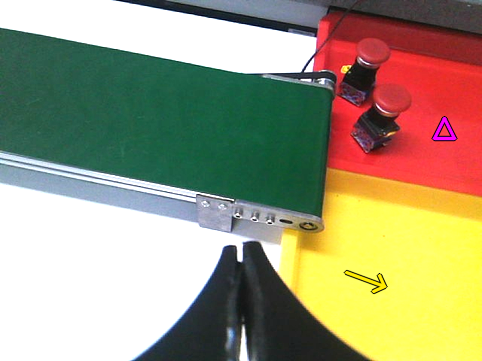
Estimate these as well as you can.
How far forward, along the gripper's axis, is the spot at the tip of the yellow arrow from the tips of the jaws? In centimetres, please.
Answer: 19.8 centimeters
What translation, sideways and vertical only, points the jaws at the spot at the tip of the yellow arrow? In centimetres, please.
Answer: 13.5 centimeters right, 15.6 centimeters down
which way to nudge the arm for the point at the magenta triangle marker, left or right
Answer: right
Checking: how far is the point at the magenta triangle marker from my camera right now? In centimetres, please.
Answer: 46.1 centimeters
